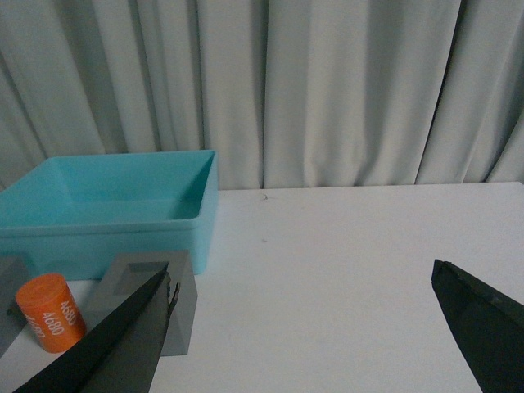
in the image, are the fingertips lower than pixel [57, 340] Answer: No.
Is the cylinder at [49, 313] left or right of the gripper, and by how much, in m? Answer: The horizontal offset in the image from the tool tip to the cylinder at [49, 313] is 0.232 metres left.
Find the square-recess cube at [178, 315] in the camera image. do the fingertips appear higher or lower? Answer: In the camera image, the fingertips appear higher than the square-recess cube at [178, 315].
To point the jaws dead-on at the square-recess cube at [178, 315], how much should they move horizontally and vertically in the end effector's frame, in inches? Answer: Aligning the claw with the square-recess cube at [178, 315] in the gripper's own frame takes 3.7 inches left and 7.9 inches down.
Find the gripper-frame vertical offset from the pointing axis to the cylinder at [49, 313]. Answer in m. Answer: The up/down offset of the cylinder at [49, 313] from the tool axis, in the tool frame, is 0.203 metres down.
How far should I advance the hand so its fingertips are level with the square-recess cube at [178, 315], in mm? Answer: The square-recess cube at [178, 315] lies ahead of the gripper tips, along the gripper axis, by 154 millimetres.
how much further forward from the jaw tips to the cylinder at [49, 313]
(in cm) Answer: Counting only the direction the gripper points, the cylinder at [49, 313] is ahead of the jaw tips by 15.8 centimetres.
